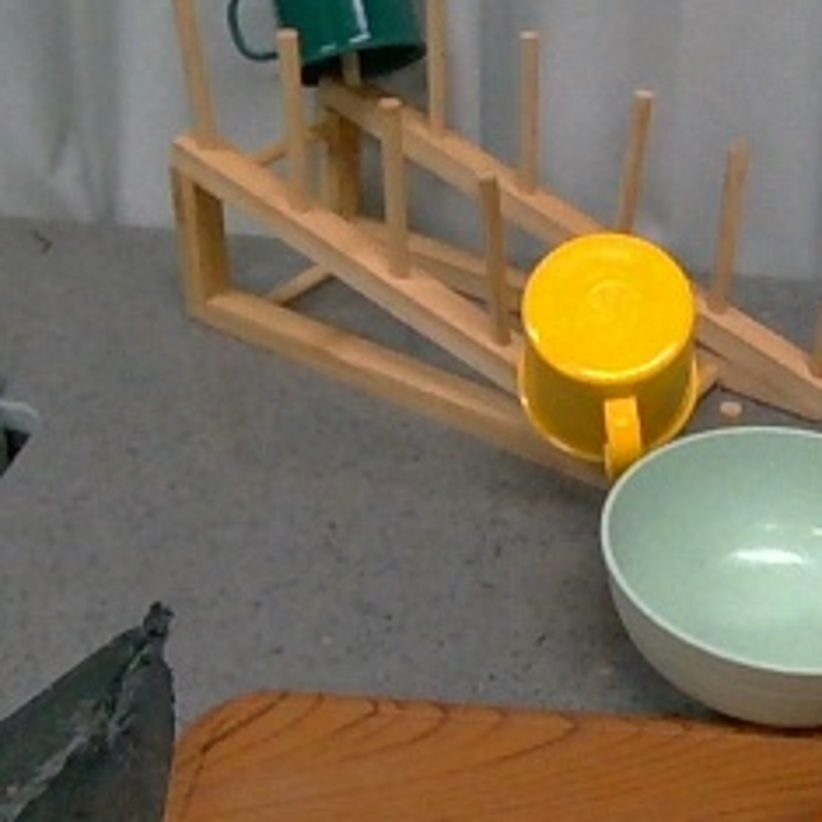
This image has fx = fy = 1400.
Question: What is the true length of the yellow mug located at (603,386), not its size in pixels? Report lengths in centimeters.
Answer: Around 9.3 centimeters.

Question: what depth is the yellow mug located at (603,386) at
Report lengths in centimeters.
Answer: Around 53.2 centimeters.

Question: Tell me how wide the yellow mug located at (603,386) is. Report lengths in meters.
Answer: Around 0.064 meters.

